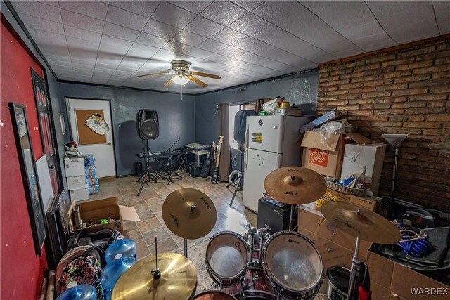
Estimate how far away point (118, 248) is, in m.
1.744
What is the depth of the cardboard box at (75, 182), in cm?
339.6
